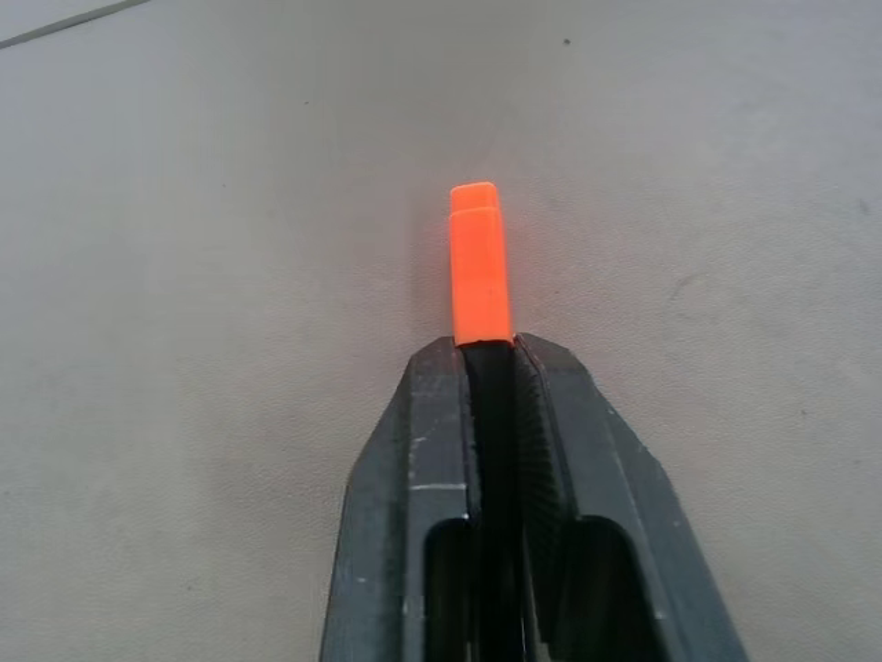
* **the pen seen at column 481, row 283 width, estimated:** 1 centimeter
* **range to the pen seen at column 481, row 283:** 10 centimeters
